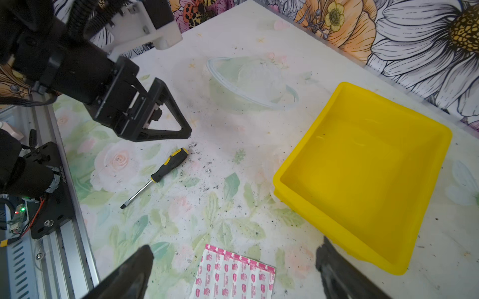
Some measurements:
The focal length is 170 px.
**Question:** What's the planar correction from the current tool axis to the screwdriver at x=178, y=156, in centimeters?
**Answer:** left by 10.8, then down by 6.0

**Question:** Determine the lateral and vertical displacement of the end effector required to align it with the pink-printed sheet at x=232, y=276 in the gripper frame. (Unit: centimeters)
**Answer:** left by 0.3, then down by 18.7

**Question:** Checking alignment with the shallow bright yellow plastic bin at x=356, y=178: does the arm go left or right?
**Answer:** right

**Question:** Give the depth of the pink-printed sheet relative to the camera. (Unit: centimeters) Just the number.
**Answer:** 26.2

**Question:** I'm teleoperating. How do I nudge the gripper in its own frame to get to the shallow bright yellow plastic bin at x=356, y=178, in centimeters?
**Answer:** right by 22.8, then down by 8.3, then forward by 19.5

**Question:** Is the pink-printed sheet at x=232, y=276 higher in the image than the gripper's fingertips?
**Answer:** no

